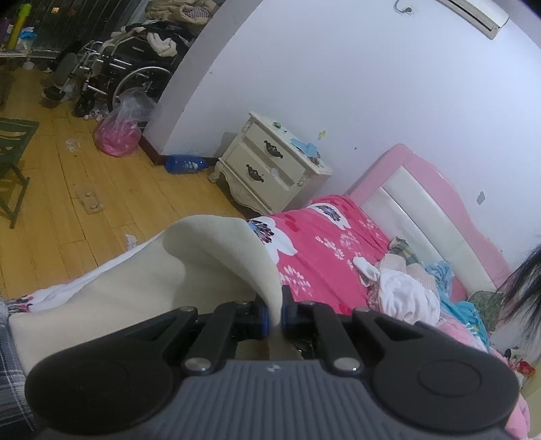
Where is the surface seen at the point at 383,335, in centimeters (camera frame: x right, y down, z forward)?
(3.6, 3.3, 7.0)

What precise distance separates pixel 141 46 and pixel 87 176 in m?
0.90

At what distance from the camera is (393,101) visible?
4.573 feet

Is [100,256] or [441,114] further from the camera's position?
[441,114]

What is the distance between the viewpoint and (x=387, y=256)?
1.09 metres

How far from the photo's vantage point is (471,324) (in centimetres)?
73.8

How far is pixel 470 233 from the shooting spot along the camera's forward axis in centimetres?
122.1

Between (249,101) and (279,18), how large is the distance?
2.028ft

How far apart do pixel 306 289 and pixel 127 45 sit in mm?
1682

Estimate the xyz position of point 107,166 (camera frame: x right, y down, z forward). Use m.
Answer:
(-0.912, -0.360, 1.115)

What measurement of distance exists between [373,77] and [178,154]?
1.45m

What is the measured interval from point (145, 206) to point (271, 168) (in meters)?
0.74

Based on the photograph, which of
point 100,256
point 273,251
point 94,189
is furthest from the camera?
point 94,189

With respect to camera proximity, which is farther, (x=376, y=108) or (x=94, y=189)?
(x=376, y=108)

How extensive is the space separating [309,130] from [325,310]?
1814 millimetres

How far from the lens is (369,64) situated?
1394 millimetres

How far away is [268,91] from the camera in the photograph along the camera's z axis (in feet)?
5.02

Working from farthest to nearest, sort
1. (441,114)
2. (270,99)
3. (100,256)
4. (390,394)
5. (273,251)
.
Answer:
(270,99) > (441,114) > (100,256) > (273,251) > (390,394)

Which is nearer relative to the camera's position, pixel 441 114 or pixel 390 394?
pixel 390 394

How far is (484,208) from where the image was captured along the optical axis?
47.59 inches

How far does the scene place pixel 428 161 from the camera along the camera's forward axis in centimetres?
137.0

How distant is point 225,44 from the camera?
3.431 feet

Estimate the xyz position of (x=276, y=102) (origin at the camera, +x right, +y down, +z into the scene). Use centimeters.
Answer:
(1.9, -94.6, 164.7)
